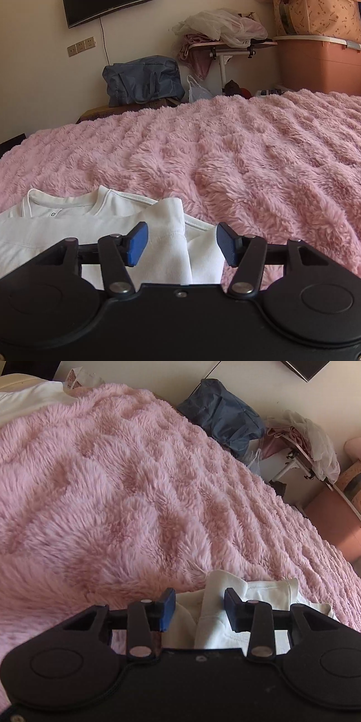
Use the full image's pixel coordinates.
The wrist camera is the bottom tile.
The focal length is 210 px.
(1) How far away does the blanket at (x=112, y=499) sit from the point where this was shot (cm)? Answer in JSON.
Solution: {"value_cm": 19.8}
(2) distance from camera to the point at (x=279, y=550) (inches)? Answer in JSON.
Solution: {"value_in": 13.7}
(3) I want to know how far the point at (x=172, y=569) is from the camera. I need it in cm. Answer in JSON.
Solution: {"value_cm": 19.8}
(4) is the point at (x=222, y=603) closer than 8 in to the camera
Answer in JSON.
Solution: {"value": true}
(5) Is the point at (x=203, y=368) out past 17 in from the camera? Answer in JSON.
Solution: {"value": true}
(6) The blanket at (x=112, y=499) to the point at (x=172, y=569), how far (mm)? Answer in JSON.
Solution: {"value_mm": 92}
